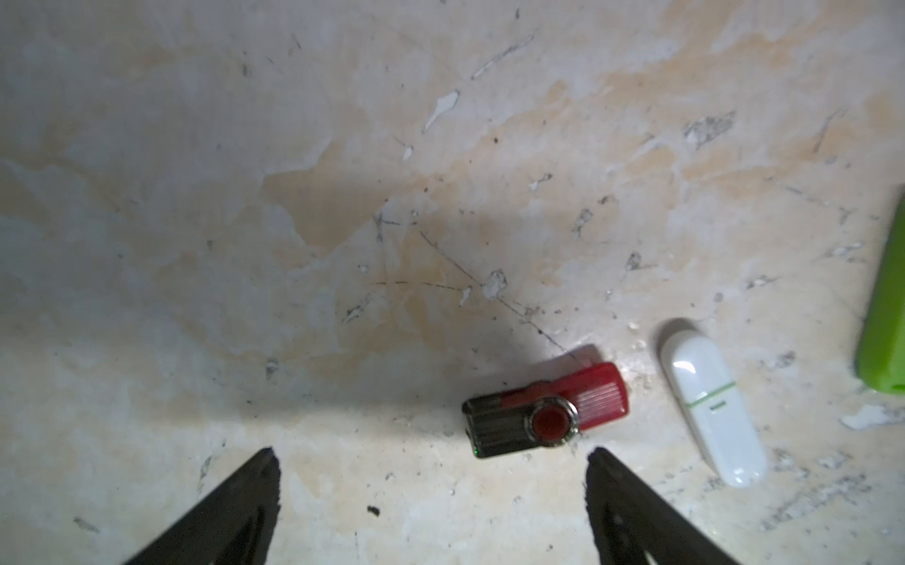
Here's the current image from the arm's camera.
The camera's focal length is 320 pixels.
how far is the red drive off the gripper centerline, left or right? Answer: 1.2 inches to the right
What's the camera's distance to the red drive? Answer: 4.2 inches
